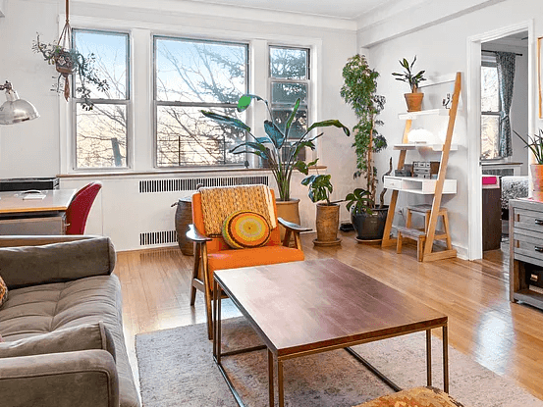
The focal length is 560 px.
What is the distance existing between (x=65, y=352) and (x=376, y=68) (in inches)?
234

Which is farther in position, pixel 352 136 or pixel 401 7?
pixel 352 136

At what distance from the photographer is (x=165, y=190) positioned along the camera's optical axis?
20.9 ft

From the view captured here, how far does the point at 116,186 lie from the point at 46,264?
10.2 ft

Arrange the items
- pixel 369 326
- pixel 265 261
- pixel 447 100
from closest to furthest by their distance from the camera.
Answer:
pixel 369 326
pixel 265 261
pixel 447 100

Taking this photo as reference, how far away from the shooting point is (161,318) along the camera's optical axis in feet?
13.2

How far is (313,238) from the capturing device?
6763 millimetres

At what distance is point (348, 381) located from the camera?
2.77m

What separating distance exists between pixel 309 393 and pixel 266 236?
136cm

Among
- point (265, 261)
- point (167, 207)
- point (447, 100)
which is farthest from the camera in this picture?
point (167, 207)

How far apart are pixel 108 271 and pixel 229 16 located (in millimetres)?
3965

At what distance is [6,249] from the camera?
3194 mm

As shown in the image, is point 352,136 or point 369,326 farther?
point 352,136

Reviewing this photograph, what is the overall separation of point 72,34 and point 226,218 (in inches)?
133

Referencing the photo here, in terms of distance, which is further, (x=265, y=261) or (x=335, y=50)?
(x=335, y=50)

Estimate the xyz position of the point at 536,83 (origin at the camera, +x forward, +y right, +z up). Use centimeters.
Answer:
(404, 206, 93)

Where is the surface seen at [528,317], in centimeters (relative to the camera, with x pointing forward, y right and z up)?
(352, 169, -76)

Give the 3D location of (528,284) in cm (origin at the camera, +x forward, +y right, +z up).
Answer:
(392, 189, -61)

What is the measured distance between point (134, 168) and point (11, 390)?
5186mm

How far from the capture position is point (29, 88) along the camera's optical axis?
601 cm

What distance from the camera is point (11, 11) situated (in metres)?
5.90

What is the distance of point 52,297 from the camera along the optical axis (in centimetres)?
293

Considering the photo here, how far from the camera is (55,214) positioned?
13.3ft
